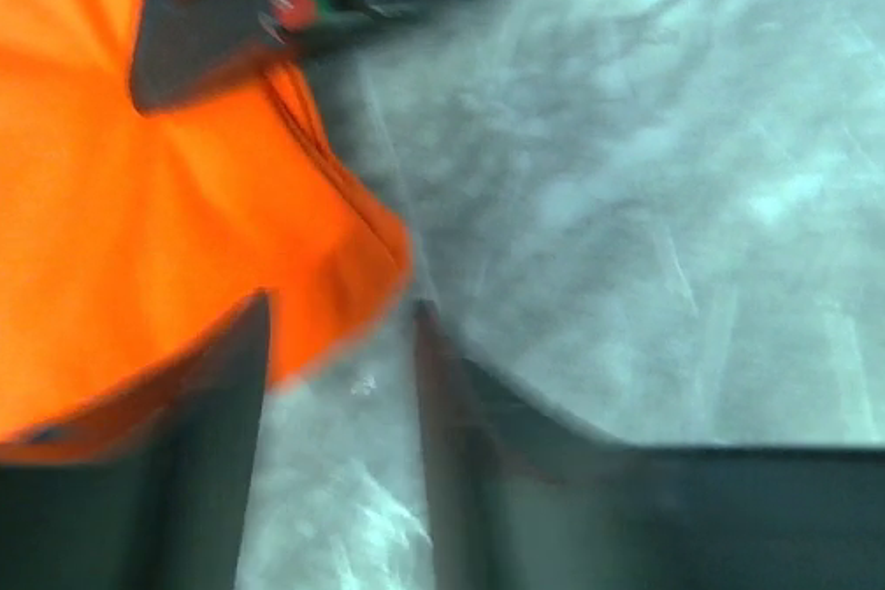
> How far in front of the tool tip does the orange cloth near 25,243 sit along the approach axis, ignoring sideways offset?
Around 37 mm
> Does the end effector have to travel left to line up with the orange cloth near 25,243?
Yes
